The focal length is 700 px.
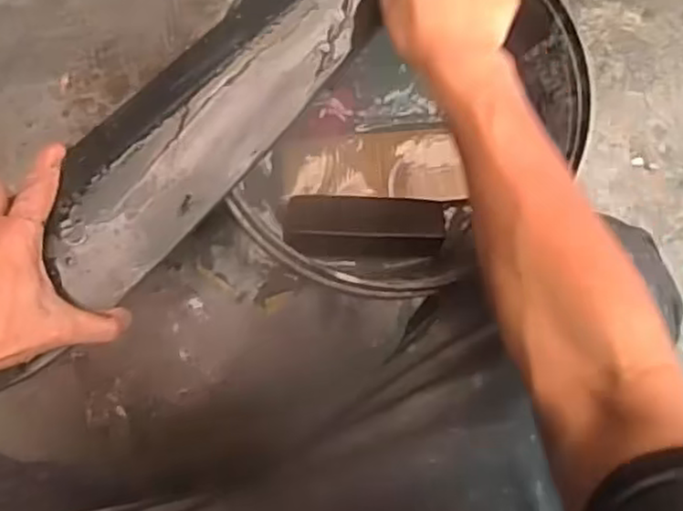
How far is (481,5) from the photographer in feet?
1.47

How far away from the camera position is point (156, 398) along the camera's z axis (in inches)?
31.76

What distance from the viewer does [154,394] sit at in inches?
31.75

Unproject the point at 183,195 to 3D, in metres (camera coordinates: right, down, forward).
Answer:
(-0.112, -0.042, 0.495)

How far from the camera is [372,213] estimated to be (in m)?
0.72

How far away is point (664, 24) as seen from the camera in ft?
3.06

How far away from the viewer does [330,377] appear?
2.829 feet

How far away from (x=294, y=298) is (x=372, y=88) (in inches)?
10.64

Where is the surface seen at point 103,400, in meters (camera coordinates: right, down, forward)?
(-0.269, 0.164, 0.793)

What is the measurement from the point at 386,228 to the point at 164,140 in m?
0.29

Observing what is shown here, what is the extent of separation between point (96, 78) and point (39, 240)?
0.41 m

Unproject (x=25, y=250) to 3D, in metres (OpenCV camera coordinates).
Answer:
(-0.198, -0.003, 0.438)

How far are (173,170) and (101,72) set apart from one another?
15.35 inches

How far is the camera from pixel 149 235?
490mm

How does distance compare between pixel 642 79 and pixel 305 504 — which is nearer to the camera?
pixel 305 504

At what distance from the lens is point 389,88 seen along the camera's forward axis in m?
0.71

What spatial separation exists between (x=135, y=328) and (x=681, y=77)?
0.77 meters

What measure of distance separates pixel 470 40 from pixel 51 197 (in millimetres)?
296

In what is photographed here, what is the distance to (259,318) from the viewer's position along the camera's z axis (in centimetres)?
82.7

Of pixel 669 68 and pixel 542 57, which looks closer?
pixel 542 57

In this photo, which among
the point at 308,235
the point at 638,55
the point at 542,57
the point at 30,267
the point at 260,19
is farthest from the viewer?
the point at 638,55

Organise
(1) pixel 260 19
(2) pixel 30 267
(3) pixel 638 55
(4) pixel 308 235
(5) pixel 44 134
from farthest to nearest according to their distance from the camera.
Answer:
(3) pixel 638 55
(5) pixel 44 134
(4) pixel 308 235
(1) pixel 260 19
(2) pixel 30 267

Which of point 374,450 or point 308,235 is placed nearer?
point 374,450
